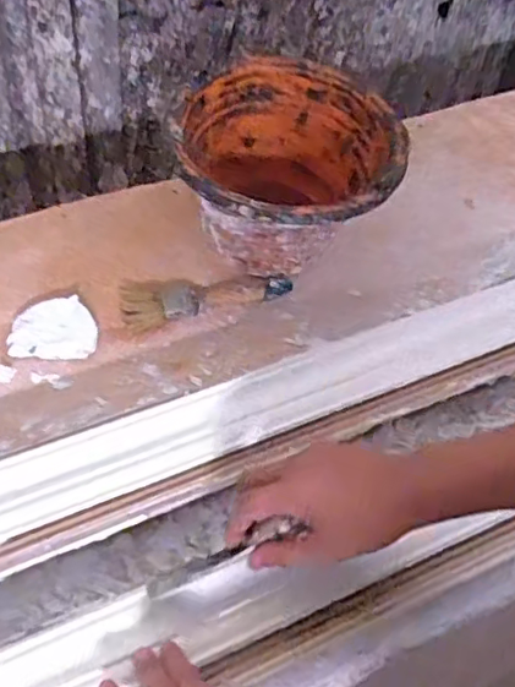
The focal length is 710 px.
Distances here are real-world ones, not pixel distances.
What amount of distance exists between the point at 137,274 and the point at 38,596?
14.30 inches

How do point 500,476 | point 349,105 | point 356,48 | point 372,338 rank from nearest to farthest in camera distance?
point 500,476 → point 372,338 → point 349,105 → point 356,48

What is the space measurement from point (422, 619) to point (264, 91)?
582 millimetres

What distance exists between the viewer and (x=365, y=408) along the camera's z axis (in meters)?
0.701

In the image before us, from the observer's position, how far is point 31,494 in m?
0.592

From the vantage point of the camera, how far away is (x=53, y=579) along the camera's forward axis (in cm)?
61.2

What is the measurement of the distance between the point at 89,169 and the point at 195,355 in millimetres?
734

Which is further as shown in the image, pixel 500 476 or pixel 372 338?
pixel 372 338

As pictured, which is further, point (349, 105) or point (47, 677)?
point (349, 105)

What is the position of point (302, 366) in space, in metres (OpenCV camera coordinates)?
(0.043, 0.022, 0.704)

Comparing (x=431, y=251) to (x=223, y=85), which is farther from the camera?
(x=431, y=251)

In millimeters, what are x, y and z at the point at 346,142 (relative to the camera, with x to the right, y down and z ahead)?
(103, -233, 821)

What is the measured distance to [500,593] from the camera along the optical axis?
26.02 inches

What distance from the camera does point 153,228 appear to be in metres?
0.854

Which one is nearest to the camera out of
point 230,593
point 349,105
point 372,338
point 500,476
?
point 500,476

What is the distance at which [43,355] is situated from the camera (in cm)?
72.9

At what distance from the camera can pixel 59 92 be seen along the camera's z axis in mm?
1180

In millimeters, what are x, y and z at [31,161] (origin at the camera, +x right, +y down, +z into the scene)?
(-448, -361, 1355)

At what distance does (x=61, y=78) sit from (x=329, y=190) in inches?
22.17

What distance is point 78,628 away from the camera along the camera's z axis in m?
0.540

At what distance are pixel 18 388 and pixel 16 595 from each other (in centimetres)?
20.4

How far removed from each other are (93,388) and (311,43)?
3.424 feet

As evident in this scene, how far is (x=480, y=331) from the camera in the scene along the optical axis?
759 mm
